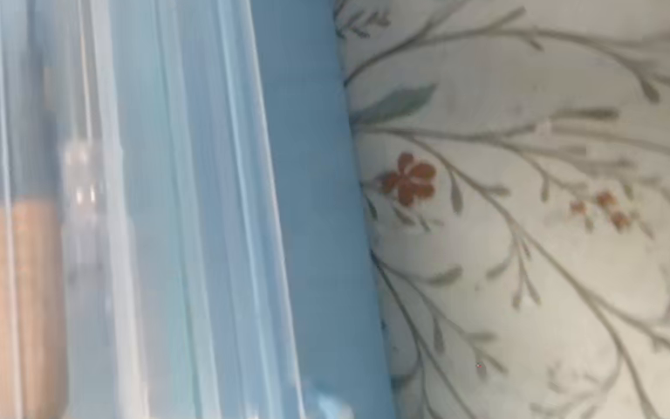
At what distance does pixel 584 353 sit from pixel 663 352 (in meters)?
0.02

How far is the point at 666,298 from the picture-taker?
17.2 centimetres

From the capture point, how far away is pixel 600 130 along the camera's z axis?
0.572 feet

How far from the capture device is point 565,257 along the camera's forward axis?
0.589 feet

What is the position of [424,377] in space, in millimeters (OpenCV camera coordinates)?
(23, 45, 196)

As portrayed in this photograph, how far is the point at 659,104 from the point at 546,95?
24mm

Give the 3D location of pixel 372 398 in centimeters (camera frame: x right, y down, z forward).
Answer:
(0.7, 4.9, 18.3)

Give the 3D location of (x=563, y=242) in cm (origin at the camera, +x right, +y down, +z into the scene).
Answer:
(5.6, 0.6, 17.9)

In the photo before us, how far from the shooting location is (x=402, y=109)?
19.5cm

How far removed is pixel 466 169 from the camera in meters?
0.19

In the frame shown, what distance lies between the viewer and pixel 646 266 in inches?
6.79

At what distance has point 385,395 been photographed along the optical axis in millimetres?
193

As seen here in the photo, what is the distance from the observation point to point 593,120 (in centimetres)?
17.5

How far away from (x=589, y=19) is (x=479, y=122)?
0.118 ft

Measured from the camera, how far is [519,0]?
18.0 centimetres
